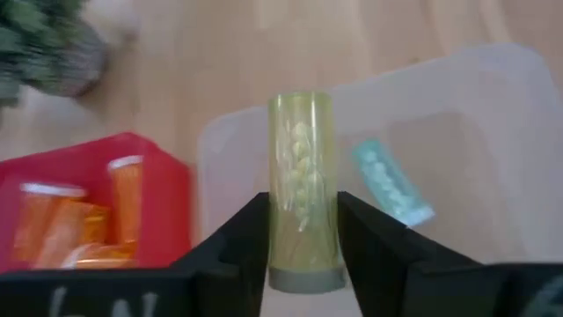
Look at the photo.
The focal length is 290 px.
**Could you figure out which of the yellow vial @ (302, 195) and the red bin @ (158, 180) is farther away?
(1) the yellow vial (2) the red bin**
2

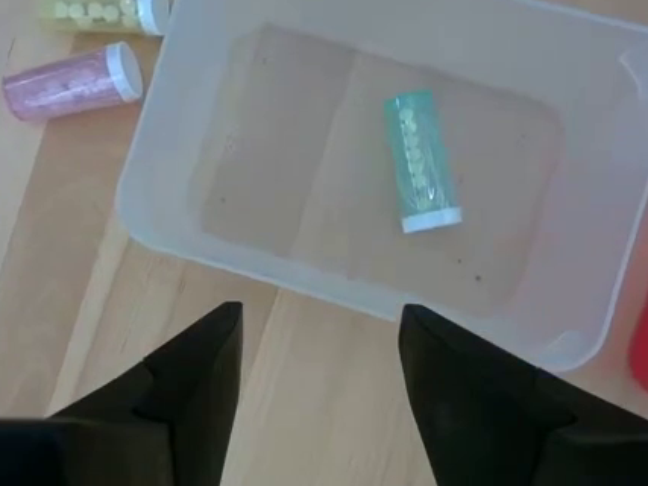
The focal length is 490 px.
**Could you figure out which of pixel (173, 470) and pixel (536, 322) is farther away?
(1) pixel (536, 322) (2) pixel (173, 470)**
1

